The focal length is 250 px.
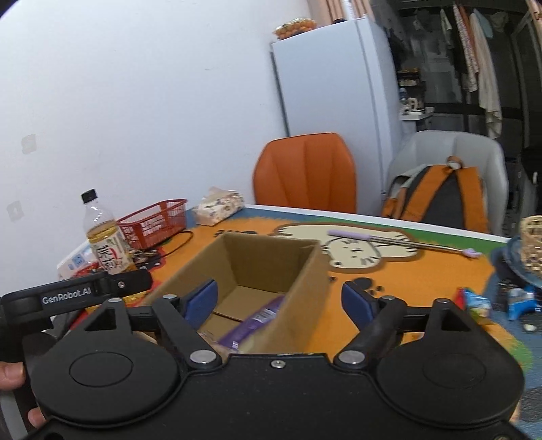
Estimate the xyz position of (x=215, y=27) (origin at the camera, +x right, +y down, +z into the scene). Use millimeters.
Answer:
(-279, -878, 861)

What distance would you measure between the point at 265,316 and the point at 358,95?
1.04 meters

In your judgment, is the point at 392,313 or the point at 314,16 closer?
the point at 392,313

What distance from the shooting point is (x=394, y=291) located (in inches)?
13.09

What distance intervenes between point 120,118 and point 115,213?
1.057 ft

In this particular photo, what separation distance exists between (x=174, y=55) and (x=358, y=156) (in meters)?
0.92

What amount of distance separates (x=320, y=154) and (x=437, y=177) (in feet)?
1.84

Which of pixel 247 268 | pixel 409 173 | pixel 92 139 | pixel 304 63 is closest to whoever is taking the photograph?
pixel 247 268

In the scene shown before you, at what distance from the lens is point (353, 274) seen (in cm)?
39.3

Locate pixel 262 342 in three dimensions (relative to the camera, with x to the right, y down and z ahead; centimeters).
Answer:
(-1.2, 9.5, 18.6)

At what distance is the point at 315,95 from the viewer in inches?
43.30

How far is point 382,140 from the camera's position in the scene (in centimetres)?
101.5

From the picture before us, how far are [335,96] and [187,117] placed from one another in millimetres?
661

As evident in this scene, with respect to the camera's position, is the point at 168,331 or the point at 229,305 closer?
the point at 168,331

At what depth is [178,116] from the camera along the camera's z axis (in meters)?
0.85

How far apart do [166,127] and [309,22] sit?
2.801 feet

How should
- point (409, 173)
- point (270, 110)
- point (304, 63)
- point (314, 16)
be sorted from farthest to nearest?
1. point (314, 16)
2. point (270, 110)
3. point (304, 63)
4. point (409, 173)

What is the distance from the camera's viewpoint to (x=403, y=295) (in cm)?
32.1

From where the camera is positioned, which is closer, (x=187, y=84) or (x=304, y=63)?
(x=187, y=84)

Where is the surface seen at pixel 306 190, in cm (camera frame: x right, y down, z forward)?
(13.8, -15.6, 118.5)

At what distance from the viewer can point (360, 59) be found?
89.4 centimetres

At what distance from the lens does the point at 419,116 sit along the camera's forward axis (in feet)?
5.10

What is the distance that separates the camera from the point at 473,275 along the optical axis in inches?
12.14
